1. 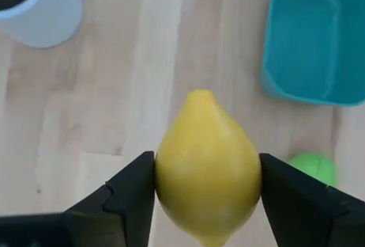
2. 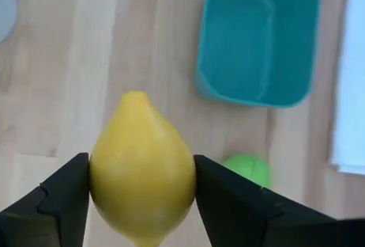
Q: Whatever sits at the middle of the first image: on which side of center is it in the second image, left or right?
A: left
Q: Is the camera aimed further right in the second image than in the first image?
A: yes
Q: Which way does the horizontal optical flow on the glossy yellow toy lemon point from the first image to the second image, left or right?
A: left
